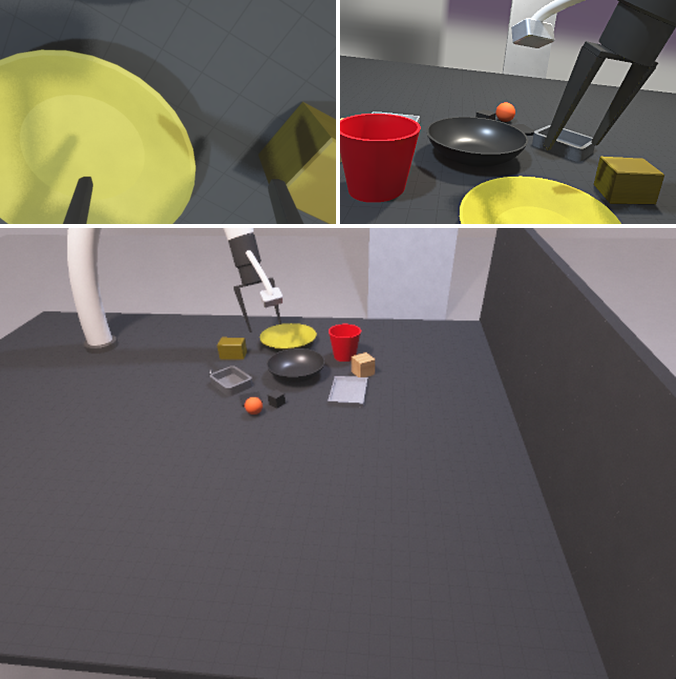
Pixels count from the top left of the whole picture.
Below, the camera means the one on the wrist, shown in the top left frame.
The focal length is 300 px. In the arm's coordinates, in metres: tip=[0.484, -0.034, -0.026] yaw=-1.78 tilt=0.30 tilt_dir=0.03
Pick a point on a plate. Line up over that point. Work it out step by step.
Plate: pixel (69, 137)
Spot straight below the gripper: (182, 125)
Offset right in the image: about -0.080 m
Offset up in the image: about -0.026 m
Image right, in the arm's axes = (cos(yaw), sin(yaw)) = (cos(-1.78), sin(-1.78)) = (-0.208, -0.978)
Image up, in the arm's axes = (-sin(yaw), cos(yaw)) = (0.978, -0.208)
Move = offset right * image right + offset up * image up = -0.080 * (-0.208, -0.978) + (-0.026) * (0.978, -0.208) = (-0.009, 0.084) m
Goal = tip + move = (0.484, -0.034) + (-0.009, 0.084) = (0.475, 0.050) m
Length of the move = sqrt((-0.009)^2 + 0.084^2) = 0.084 m
Lined up before the move (within 0.02 m)? 0.084 >= 0.02, so no
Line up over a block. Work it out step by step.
Block: pixel (323, 167)
Spot straight below the gripper: (182, 125)
Offset right in the image: about 0.076 m
Offset up in the image: about -0.010 m
Image right, in the arm's axes = (cos(yaw), sin(yaw)) = (cos(-1.78), sin(-1.78)) = (-0.208, -0.978)
Image up, in the arm's axes = (-sin(yaw), cos(yaw)) = (0.978, -0.208)
Move = offset right * image right + offset up * image up = 0.076 * (-0.208, -0.978) + (-0.010) * (0.978, -0.208) = (-0.026, -0.072) m
Goal = tip + move = (0.484, -0.034) + (-0.026, -0.072) = (0.458, -0.106) m
Length of the move = sqrt((-0.026)^2 + (-0.072)^2) = 0.077 m
Lined up before the move (within 0.02 m)? 0.077 >= 0.02, so no
